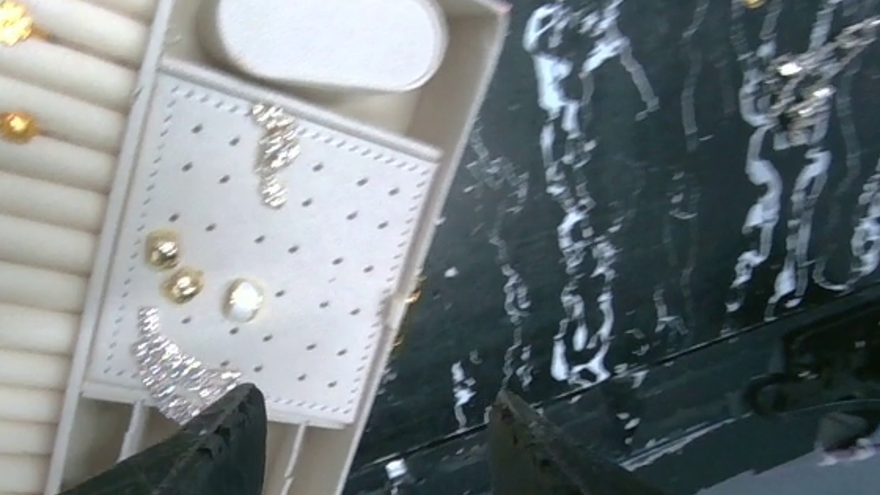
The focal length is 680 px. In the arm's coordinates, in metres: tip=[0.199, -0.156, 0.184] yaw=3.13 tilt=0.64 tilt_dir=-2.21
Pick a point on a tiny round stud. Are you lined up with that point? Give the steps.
Tiny round stud: pixel (183, 285)
Spot straight below the gripper: (267, 277)
Error right in the picture ≈ -0.028 m
Error up in the picture ≈ 0.001 m
Picture right, in the arm's axes = (cos(yaw), sin(yaw)) = (cos(3.13), sin(3.13)) = (-1.000, 0.012)
Picture up, in the arm's axes = (-sin(yaw), cos(yaw)) = (-0.012, -1.000)
Move = error right · picture right + error up · picture up = -0.028 · (-1.000, 0.012) + 0.001 · (-0.012, -1.000) = (0.028, -0.001) m
New position = tip + move = (0.199, -0.156) + (0.028, -0.001) = (0.227, -0.157) m
Distance to move = √(0.028² + (-0.001)²) = 0.028 m
Lined up (within 0.02 m)? 0.028 ≥ 0.02, so no
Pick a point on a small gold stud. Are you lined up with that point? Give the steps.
Small gold stud: pixel (164, 241)
Spot straight below the gripper: (267, 277)
Error right in the picture ≈ -0.032 m
Error up in the picture ≈ 0.016 m
Picture right, in the arm's axes = (cos(yaw), sin(yaw)) = (cos(3.13), sin(3.13)) = (-1.000, 0.012)
Picture up, in the arm's axes = (-sin(yaw), cos(yaw)) = (-0.012, -1.000)
Move = error right · picture right + error up · picture up = -0.032 · (-1.000, 0.012) + 0.016 · (-0.012, -1.000) = (0.032, -0.016) m
New position = tip + move = (0.199, -0.156) + (0.032, -0.016) = (0.231, -0.172) m
Distance to move = √(0.032² + (-0.016)²) = 0.036 m
Lined up (within 0.02 m)? 0.036 ≥ 0.02, so no
